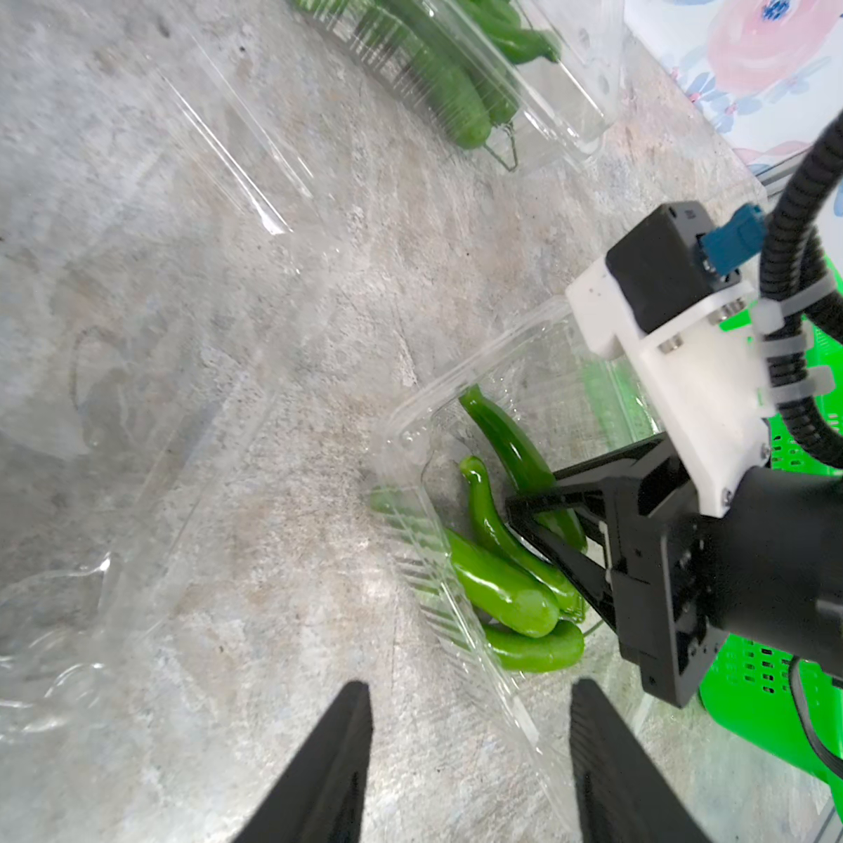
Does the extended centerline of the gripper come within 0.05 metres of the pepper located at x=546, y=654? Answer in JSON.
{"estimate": false}

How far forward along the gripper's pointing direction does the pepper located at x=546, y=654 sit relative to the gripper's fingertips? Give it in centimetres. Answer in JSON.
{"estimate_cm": 8.7}

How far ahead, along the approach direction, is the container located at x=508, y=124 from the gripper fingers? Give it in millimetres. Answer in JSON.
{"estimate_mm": 223}

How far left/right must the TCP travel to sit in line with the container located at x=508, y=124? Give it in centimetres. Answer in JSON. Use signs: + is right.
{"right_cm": 1.9}

